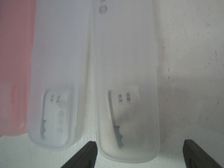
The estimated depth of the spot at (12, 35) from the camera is 19.1 cm.
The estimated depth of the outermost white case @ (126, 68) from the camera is 12.0 cm.
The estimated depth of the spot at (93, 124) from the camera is 13.9 cm.
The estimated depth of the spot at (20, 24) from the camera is 18.6 cm.
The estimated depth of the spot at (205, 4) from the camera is 9.6 cm.
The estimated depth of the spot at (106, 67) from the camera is 12.8 cm.
